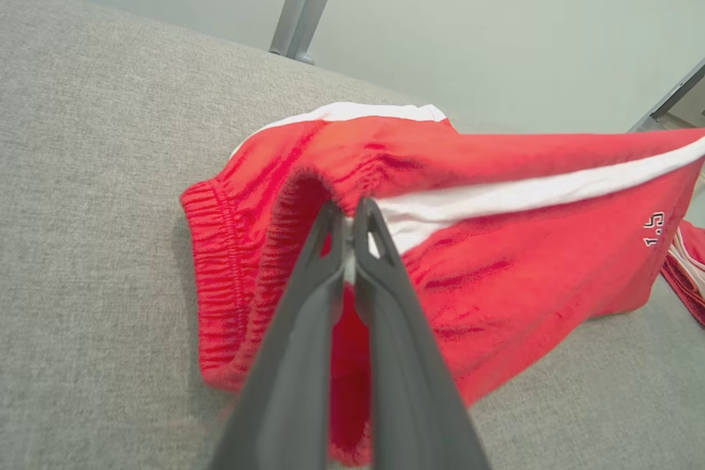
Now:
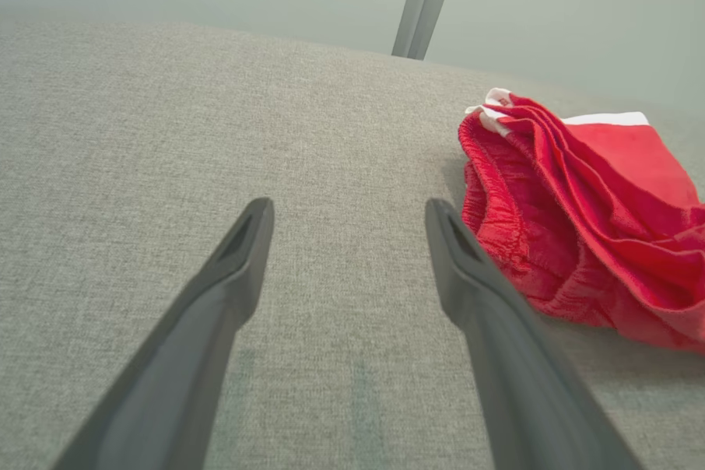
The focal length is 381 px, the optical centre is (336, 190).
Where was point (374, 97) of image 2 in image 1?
[228, 109]
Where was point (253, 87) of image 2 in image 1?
[61, 85]
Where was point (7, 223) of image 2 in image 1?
out of view
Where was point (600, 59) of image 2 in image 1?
[470, 73]
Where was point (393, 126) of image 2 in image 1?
hidden
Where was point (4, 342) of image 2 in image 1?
out of view
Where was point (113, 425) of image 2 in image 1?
on the gripper
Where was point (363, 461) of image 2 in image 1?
out of view
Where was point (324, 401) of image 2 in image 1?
out of view
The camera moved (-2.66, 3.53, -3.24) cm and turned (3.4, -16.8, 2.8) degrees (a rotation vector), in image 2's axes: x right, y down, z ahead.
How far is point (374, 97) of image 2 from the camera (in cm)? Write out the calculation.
Match in image 1: (228, 109)
Lens distortion: small
Corrected for the turn = (228, 109) rotated by (-3.4, 16.8, -2.8) degrees = (340, 138)
Shift in y = 138 − 97 = 41 px
Pixels from centre = 138 − 190 = -52 px
Depth = (focal length × move down − pixels from centre × move ahead) / shift = (381 × 3.53 − (-52) × (-3.24)) / 41 = (1344.93 − 168.48) / 41 = 1176.45 / 41 = 28.7 cm
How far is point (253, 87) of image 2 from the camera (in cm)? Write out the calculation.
Match in image 1: (61, 85)
Lens distortion: too large to triangulate
Depth ≈ 26.8 cm
